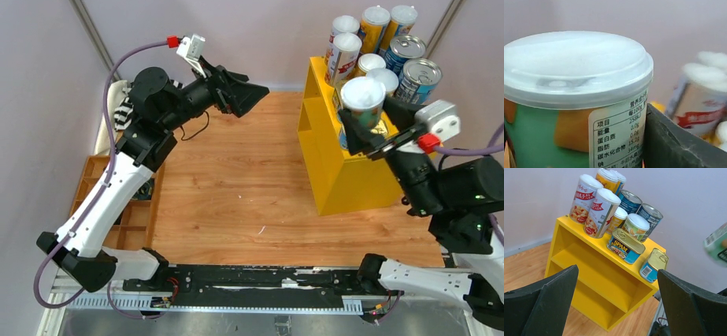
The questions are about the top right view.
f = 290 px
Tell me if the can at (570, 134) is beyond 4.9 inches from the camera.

No.

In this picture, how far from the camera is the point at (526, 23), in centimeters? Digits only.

88.4

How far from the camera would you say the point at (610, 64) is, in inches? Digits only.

4.1

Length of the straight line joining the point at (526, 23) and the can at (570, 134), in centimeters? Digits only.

85.4

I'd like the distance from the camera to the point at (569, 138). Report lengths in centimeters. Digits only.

9.9

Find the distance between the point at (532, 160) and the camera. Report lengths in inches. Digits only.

4.2

